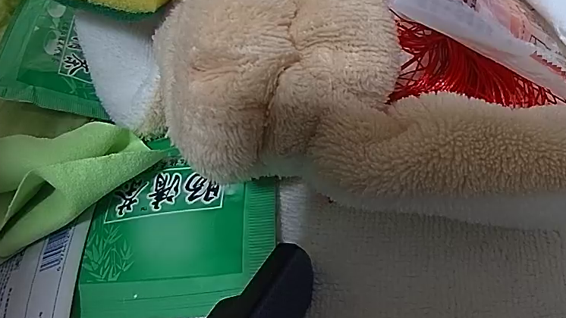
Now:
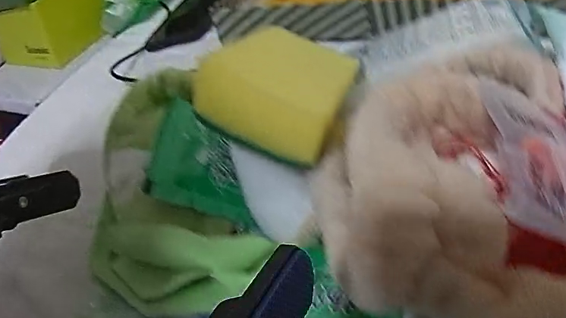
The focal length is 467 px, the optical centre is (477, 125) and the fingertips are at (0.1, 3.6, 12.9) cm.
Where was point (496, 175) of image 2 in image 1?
out of view
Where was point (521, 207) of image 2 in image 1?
out of view
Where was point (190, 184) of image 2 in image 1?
[35, 79]
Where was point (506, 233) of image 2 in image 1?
[394, 44]
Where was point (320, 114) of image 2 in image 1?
out of view
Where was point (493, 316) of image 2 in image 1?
[383, 161]
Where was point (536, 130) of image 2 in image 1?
out of view
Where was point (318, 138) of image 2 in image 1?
out of view
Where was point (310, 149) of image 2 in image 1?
out of view
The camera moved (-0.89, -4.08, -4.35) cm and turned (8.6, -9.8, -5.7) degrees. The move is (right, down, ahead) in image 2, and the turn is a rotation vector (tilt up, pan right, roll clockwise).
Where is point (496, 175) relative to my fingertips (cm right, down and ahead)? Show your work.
Same point in image 1: out of view, so can't triangulate
Estimated depth ≈ 16.4 cm
Right of the camera = (x - centre x) × depth / focal length = (496 - 477) × 16.4 / 467 = 0.7 cm
Down from the camera = (y - centre y) × depth / focal length = (175 - 125) × 16.4 / 467 = 1.8 cm
From the fingertips = (right, down, depth) - fingertips = (0.7, 1.8, 16.4) - (0.1, 3.6, 12.9) = (0.6, -1.8, 3.5) cm
Between the fingers? no
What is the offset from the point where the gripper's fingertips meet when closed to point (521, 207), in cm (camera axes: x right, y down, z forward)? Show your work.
Same point in image 1: out of view, so can't triangulate
Estimated depth ≈ 15.2 cm
Right of the camera = (x - centre x) × depth / focal length = (521 - 477) × 15.2 / 467 = 1.4 cm
Down from the camera = (y - centre y) × depth / focal length = (207 - 125) × 15.2 / 467 = 2.7 cm
From the fingertips = (right, down, depth) - fingertips = (1.4, 2.7, 15.2) - (0.1, 3.6, 12.9) = (1.3, -0.9, 2.3) cm
Between the fingers? no
